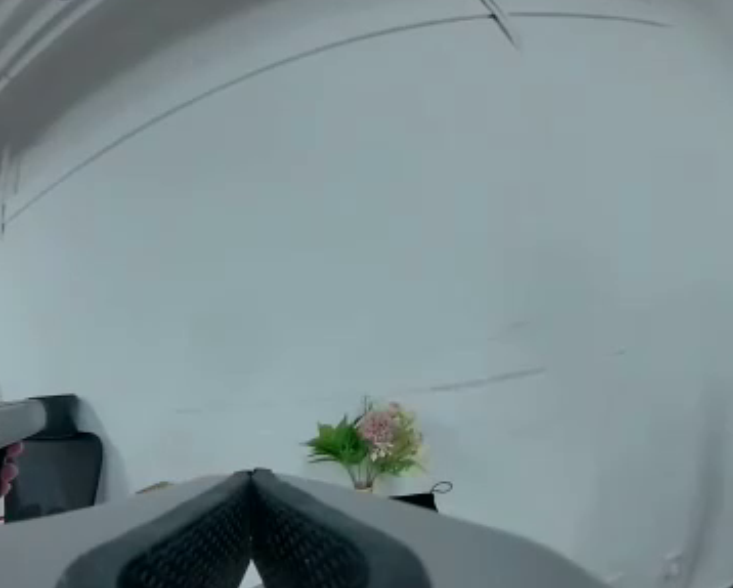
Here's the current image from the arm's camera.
How long would a straight line from point (387, 107) to point (56, 72) be?
A) 210.1cm
B) 849.6cm
C) 1708.4cm
D) 422.5cm
=> A
Let me check the distance from point (297, 99) to point (400, 418).
A) 235.6cm
B) 148.3cm
C) 93.4cm
=> C
How far into the scene is point (56, 72), counting from the camera?
A) 107.3cm
B) 60.4cm
=> A
Can you see whether point (387, 107) or point (367, 447) is farther from the camera?
A) point (387, 107)
B) point (367, 447)
=> A
